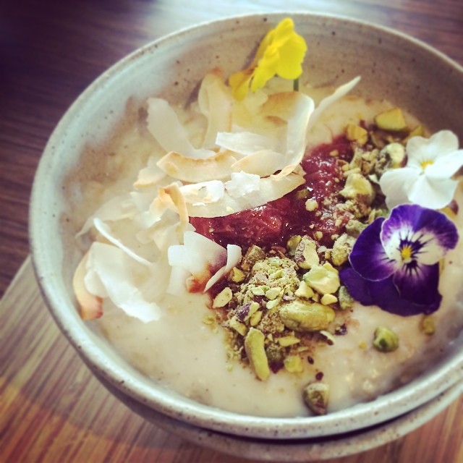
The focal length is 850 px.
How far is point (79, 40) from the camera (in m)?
0.394
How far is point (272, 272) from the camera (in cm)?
27.6
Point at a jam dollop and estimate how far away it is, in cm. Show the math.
Location: (291, 207)
Edge pixels: (221, 244), (351, 158)
Apparent size = √((351 − 221)² + (244 − 158)²) = 156 px
Actual size ≈ 5.3 cm
Depth = focal length × actual size / apparent size = 850 × 5.3 / 156 = 28.9 cm
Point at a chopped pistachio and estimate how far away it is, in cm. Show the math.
Location: (306, 315)
Edge pixels: (278, 313), (333, 317)
Apparent size = √((333 − 278)² + (317 − 313)²) = 55 px
Actual size ≈ 1.7 cm
Depth = focal length × actual size / apparent size = 850 × 1.7 / 55 = 26.3 cm
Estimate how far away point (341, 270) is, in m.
0.279
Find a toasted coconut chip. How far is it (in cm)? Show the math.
Location: (249, 199)
Edge pixels: (191, 216), (302, 179)
Apparent size = √((302 − 191)² + (216 − 179)²) = 117 px
Actual size ≈ 4.0 cm
Depth = focal length × actual size / apparent size = 850 × 4.0 / 117 = 29.1 cm
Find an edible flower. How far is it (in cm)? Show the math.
Location: (400, 260)
Edge pixels: (365, 304), (439, 213)
Apparent size = √((439 − 365)² + (304 − 213)²) = 117 px
Actual size ≈ 3.8 cm
Depth = focal length × actual size / apparent size = 850 × 3.8 / 117 = 27.6 cm
